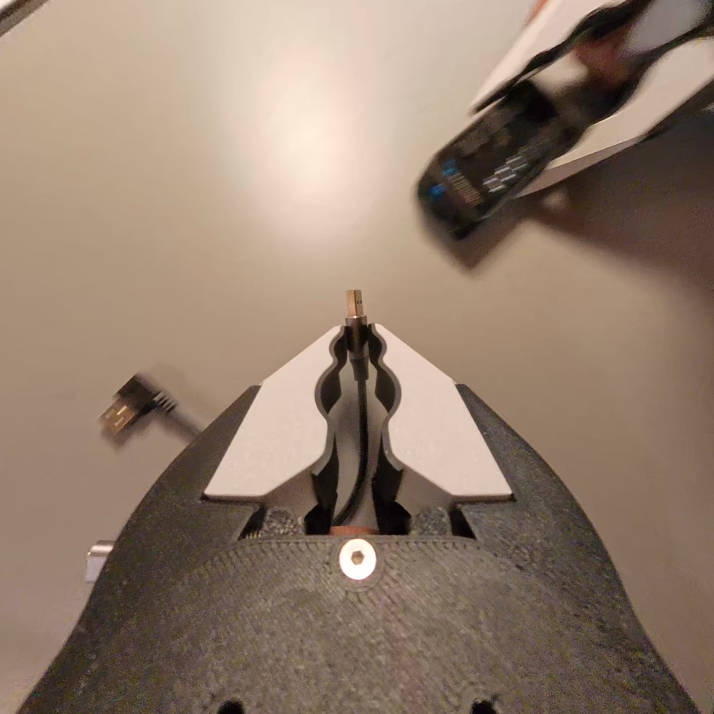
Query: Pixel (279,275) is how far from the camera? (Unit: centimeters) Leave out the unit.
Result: 17.9
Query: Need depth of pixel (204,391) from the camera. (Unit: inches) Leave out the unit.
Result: 6.4
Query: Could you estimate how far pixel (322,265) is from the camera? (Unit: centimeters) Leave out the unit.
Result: 18.4
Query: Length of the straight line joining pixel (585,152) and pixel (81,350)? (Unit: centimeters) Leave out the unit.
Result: 30.9
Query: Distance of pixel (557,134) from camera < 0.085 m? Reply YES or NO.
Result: NO.
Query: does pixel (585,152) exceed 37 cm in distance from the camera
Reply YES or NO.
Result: NO.
